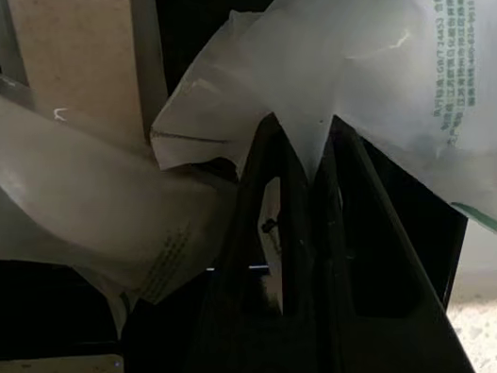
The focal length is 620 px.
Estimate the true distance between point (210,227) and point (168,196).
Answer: About 0.013m, straight-line.
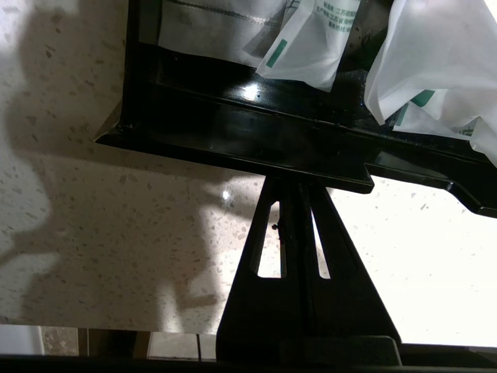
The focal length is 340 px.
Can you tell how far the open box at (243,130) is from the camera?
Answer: The depth is 0.121m.
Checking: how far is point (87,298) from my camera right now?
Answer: It's 0.207m away.
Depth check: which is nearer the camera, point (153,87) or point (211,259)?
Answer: It looks like point (153,87) is nearer.
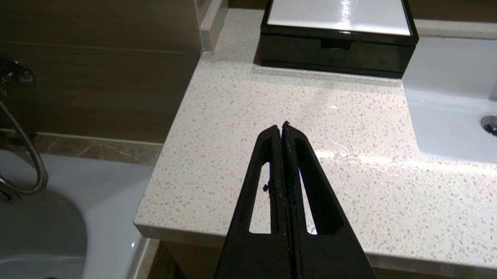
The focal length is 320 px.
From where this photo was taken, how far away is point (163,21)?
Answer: About 0.492m from the camera.
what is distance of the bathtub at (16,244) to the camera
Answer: 0.908m or so.
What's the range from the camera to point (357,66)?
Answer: Approximately 0.464m.
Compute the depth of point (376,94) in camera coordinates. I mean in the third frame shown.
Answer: 0.447m or so.
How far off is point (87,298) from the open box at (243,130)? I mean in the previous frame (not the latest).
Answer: 0.156m or so.
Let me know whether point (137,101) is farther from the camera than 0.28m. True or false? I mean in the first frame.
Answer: False
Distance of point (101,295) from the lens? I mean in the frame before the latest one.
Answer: It's about 0.207m away.
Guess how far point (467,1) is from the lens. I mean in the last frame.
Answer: About 0.612m.
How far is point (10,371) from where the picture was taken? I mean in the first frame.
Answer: Roughly 0.202m from the viewpoint.
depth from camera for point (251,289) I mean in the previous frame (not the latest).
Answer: 0.082m.
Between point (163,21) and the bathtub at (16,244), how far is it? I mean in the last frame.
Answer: ~0.833m
